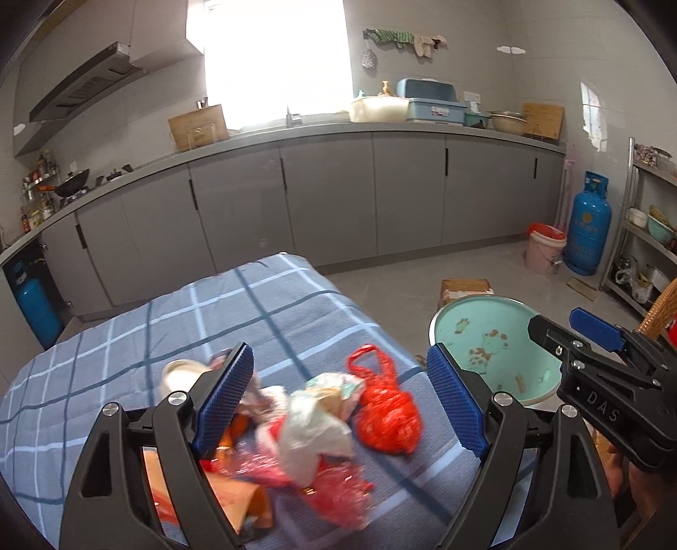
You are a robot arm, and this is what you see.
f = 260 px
The direct distance between the red bag at column 386, row 417 and the checked table at column 127, row 339 works out to 17.4 inches.
The checked table at column 127, row 339 is at a depth of 13.5 inches.
Of the red bag at column 386, row 417 and the spot at column 372, row 294, the one with the larger depth is the spot at column 372, row 294.
The spot at column 266, row 168 lies at roughly 41.0 inches from the camera.
The spot at column 478, row 300 appears at a camera distance of 15.4 inches.
Seen from the camera, the spot at column 470, row 180 lies at a depth of 49.7 inches.
